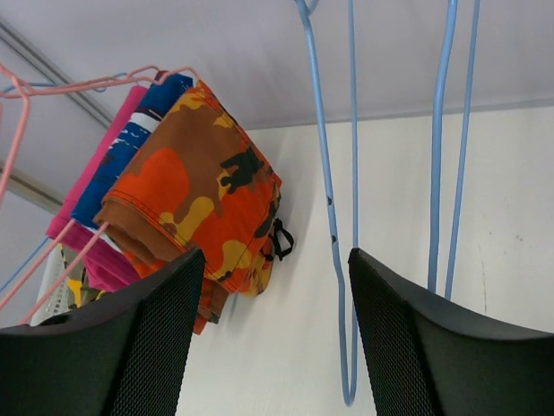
Question: What distance separates point (301, 179) from the camera?
A. 135.8 centimeters
B. 32.9 centimeters
C. 66.9 centimeters
D. 16.2 centimeters
Answer: C

Question: Tell me the distance from the viewpoint to point (355, 391).
A. 30.8 centimeters
B. 45.0 centimeters
Answer: B

Question: I need to know: is point (82, 245) nearer the camera than point (487, 121) is?
A. No
B. Yes
Answer: B

Question: camera to point (104, 39) distance pls
A. 69.7 centimeters
B. 38.5 centimeters
Answer: A

Question: distance from camera to point (351, 121)?
A. 44.4 centimeters
B. 29.0 centimeters
C. 68.1 centimeters
D. 104.4 centimeters
Answer: C

Question: Looking at this photo, what's the depth of point (308, 186)?
A. 255.4 centimeters
B. 129.0 centimeters
C. 65.2 centimeters
Answer: C

